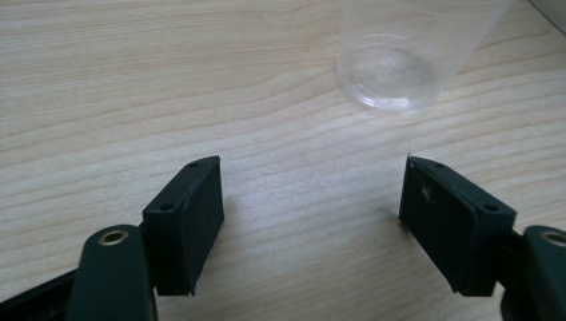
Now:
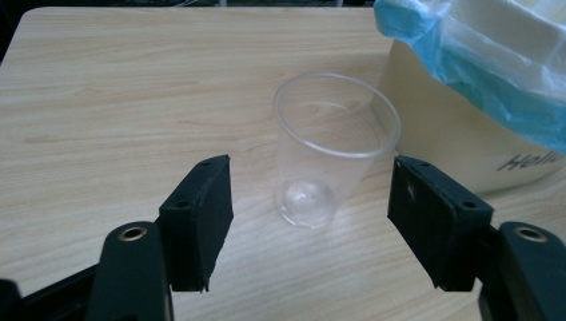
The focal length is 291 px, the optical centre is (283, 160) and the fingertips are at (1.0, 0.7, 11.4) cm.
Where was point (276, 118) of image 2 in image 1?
out of view
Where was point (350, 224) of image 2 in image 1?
[465, 111]
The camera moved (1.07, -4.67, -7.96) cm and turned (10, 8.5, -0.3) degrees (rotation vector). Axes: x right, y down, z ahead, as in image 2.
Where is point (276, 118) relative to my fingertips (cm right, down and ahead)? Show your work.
Same point in image 1: out of view, so can't triangulate
Estimated depth ≈ 15.7 cm
Right of the camera = (x − centre x) × depth ÷ focal length = (276 − 283) × 15.7 ÷ 291 = -0.4 cm
Down from the camera = (y − centre y) × depth ÷ focal length = (118 − 160) × 15.7 ÷ 291 = -2.3 cm
Offset = (right, down, depth) − fingertips = (-0.4, -2.3, 15.7) − (1.0, 0.7, 11.4) = (-1.4, -3.0, 4.3) cm
Between the fingers? no
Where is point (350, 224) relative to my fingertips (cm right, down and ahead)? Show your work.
Same point in image 1: (465, 111)
Lens distortion: small
Corrected for the turn = (465, 111) rotated by (-10, -8.5, 0.3) degrees = (408, 165)
Parallax in y = 165 − 224 = -59 px
Pixels from centre = 165 − 160 = 5 px
Depth = (focal length × move down − pixels from centre × move ahead) ÷ parallax = (291 × (-4.67) − 5 × (-7.96)) ÷ (-59) = (-1358.97 − (-39.8)) ÷ (-59) = -1319.17 ÷ (-59) = 22.4 cm
Right of the camera = (x − centre x) × depth ÷ focal length = (350 − 283) × 22.4 ÷ 291 = 5.2 cm
Down from the camera = (y − centre y) × depth ÷ focal length = (224 − 160) × 22.4 ÷ 291 = 4.9 cm
Offset = (right, down, depth) − fingertips = (5.2, 4.9, 22.4) − (1.0, 0.7, 11.4) = (4.2, 4.2, 11.0) cm
Between the fingers? no
